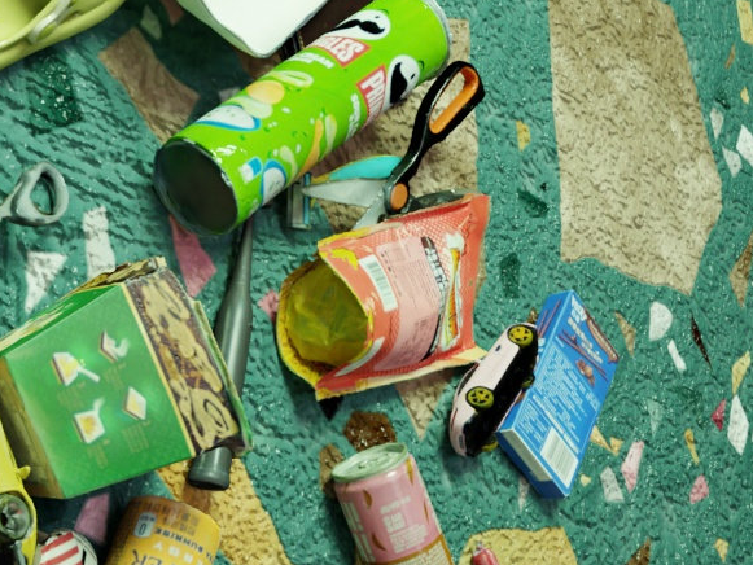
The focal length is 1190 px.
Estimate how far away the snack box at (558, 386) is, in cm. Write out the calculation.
Edge pixels: (587, 311), (529, 481)
Real size ≈ 14.8 cm
Size in the image = √((587 - 529)² + (481 - 311)²) = 180 px
Distance = focal length × real size / size in the image = 1190 × 14.8 / 180 = 97.8 cm
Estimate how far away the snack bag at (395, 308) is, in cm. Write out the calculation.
Edge pixels: (279, 293), (477, 293)
Real size ≈ 14.0 cm
Size in the image = 477 - 279 = 198 px
Distance = focal length × real size / size in the image = 1190 × 14.0 / 198 = 84.1 cm
